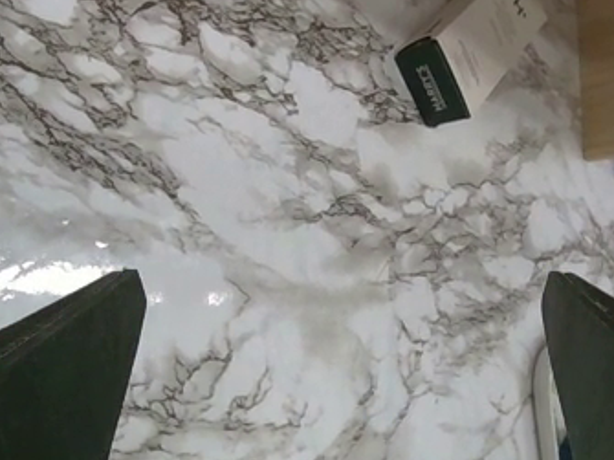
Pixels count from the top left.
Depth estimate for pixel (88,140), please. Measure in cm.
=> 29.4 centimetres.
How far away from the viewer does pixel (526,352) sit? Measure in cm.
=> 53.2 centimetres.
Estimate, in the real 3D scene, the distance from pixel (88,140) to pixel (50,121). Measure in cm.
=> 1.7 centimetres.
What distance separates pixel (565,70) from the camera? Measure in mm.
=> 645 millimetres.
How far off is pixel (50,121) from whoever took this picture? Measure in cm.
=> 28.3 centimetres.
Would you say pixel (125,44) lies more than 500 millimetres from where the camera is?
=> No.
